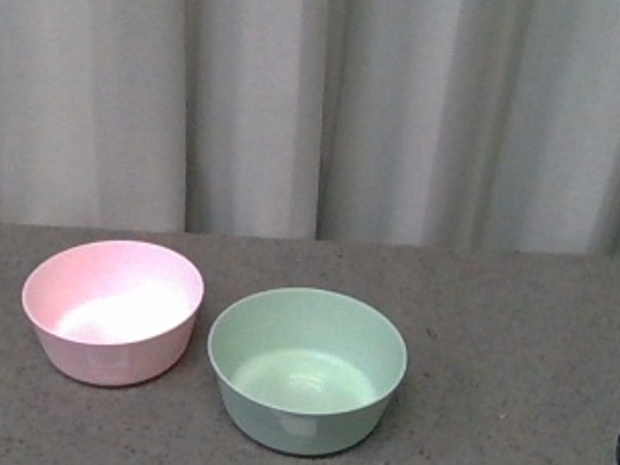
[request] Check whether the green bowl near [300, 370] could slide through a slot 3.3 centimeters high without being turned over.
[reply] no
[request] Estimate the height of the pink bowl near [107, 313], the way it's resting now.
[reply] 4.5 centimeters
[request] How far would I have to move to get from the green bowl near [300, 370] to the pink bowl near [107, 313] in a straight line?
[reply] 14.8 centimeters
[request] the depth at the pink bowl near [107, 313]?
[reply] 58.8 centimeters
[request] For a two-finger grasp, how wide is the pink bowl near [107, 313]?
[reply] 11.2 centimeters
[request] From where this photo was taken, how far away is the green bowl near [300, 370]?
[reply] 53.3 centimeters
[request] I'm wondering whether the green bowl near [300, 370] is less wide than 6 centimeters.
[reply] no
